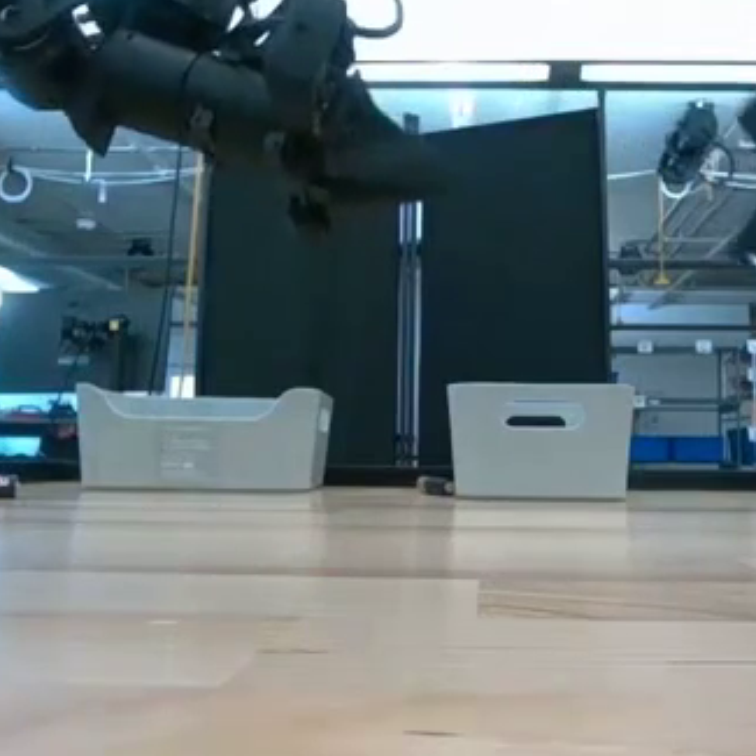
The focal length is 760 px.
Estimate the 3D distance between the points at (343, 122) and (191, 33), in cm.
11.7
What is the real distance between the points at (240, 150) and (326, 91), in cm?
6.5
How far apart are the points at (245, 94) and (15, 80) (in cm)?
12.7
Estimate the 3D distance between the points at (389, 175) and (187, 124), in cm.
11.7
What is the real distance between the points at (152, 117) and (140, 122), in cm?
1.0
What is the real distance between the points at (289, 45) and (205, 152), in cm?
11.3
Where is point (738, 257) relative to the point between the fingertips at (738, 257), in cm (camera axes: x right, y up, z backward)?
-0.4, -0.2, 1.2
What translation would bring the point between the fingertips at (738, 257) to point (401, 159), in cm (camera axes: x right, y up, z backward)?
-25.0, 3.3, 15.8
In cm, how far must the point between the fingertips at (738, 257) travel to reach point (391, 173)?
30.1
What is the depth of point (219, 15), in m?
0.45
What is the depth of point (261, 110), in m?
0.43
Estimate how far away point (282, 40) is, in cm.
36.5
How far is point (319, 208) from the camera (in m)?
0.54
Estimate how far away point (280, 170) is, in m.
0.45
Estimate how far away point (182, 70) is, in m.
0.42
